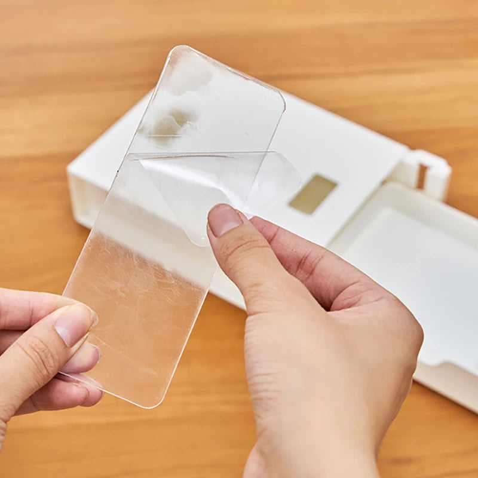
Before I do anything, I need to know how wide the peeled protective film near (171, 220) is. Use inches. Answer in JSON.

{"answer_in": 2.7}

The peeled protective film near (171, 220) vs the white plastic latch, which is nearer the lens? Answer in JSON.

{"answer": "peeled protective film"}

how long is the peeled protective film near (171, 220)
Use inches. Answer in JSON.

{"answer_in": 6.1}

